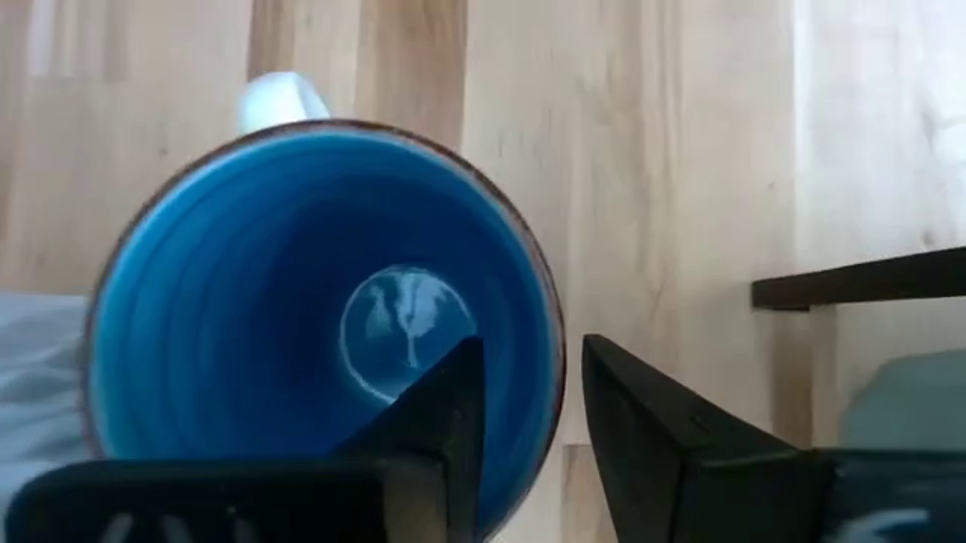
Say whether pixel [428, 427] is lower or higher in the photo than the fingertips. Pixel [428, 427] is lower in the photo.
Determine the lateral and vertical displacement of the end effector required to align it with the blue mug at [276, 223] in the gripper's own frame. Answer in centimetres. It's 6.0 cm left and 2.7 cm up.
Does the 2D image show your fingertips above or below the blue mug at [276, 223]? In the 2D image, the fingertips are below the blue mug at [276, 223].
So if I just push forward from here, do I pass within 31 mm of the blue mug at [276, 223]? No
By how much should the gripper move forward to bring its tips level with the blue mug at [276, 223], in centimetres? The blue mug at [276, 223]: 1.3 cm.
